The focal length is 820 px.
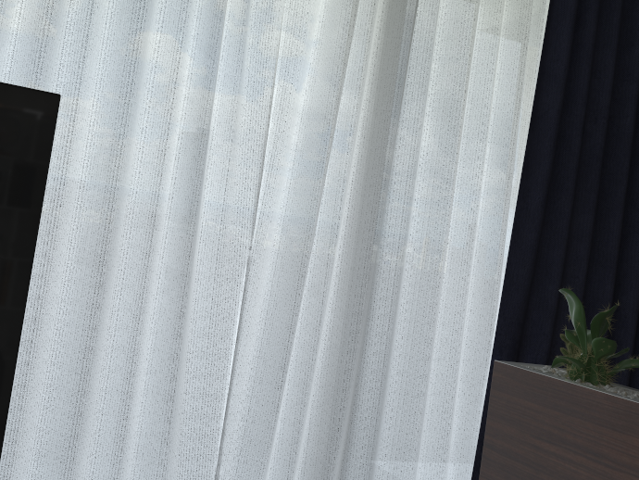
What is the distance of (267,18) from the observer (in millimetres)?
2432

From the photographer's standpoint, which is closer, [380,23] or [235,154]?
[235,154]

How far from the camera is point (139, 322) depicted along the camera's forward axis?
2.30 m

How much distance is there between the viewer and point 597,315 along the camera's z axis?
5.89 feet

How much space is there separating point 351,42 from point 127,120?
75cm

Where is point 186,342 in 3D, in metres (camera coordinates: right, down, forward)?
(-0.39, 0.30, 2.40)

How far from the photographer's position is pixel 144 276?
230 centimetres

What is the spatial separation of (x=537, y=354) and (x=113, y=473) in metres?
1.48

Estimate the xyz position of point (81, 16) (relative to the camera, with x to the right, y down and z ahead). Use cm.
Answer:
(-66, -62, 220)

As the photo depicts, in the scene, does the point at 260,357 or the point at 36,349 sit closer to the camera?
the point at 36,349

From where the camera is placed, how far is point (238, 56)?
2.38m

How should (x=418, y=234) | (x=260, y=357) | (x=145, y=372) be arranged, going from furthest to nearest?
(x=418, y=234)
(x=260, y=357)
(x=145, y=372)

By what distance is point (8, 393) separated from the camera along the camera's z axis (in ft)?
2.97

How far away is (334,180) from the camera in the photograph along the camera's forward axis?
8.49ft

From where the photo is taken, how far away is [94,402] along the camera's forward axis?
7.51ft

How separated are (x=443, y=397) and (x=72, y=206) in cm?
138

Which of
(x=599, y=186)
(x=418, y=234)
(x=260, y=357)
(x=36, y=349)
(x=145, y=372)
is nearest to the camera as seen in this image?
(x=36, y=349)

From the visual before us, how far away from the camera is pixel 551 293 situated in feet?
9.50

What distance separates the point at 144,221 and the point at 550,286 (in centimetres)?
144

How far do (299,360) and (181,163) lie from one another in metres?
0.72

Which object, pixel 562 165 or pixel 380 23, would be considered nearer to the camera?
pixel 380 23

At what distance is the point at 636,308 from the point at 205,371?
5.27ft

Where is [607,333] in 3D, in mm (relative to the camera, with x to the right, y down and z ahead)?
(1018, 326, 2982)
